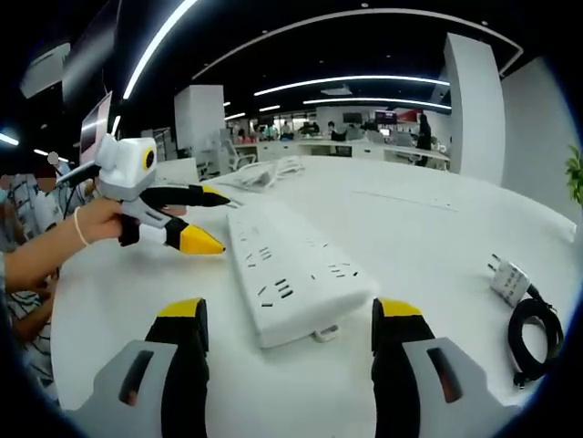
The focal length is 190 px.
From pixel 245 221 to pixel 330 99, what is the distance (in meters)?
5.672

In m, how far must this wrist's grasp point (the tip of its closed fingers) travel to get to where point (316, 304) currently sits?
0.013

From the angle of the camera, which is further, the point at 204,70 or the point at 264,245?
the point at 204,70

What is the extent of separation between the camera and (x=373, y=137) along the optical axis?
11.153 feet

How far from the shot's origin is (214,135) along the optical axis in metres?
3.708

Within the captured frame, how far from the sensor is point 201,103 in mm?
3734

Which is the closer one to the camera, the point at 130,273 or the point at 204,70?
the point at 130,273

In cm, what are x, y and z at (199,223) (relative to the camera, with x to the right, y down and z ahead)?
(-15.5, 0.6, 30.7)

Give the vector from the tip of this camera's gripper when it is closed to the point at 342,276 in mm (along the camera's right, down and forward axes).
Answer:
(26, -14, 3)

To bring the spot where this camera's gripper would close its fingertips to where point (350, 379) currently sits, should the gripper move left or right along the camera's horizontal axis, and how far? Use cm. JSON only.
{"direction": "right", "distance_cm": 2.7}

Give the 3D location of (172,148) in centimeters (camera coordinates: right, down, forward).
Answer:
(-329.8, -200.3, 442.4)

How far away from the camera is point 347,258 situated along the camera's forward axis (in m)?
0.151

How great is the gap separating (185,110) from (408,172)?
500.5 cm

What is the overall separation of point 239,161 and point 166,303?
3.208 m

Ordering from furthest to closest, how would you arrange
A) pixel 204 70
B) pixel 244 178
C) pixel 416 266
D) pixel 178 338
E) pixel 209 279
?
pixel 204 70 → pixel 244 178 → pixel 209 279 → pixel 416 266 → pixel 178 338

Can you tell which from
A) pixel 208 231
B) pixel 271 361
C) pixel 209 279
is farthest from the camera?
pixel 208 231

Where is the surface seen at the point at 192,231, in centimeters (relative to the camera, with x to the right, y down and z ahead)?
(-10.4, 1.2, 18.8)

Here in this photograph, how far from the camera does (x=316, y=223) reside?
0.904 ft

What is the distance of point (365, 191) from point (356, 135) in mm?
3151

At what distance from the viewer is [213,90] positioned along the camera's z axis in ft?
12.609

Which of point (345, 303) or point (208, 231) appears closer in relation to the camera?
point (345, 303)

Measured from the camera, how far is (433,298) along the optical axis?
0.124 m

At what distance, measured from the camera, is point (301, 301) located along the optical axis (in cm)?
11.8

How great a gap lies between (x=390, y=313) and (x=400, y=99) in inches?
226.09

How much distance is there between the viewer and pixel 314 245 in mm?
169

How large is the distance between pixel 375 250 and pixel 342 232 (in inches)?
2.22

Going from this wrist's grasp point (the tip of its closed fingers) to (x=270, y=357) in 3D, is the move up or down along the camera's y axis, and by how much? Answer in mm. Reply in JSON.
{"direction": "down", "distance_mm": 41}
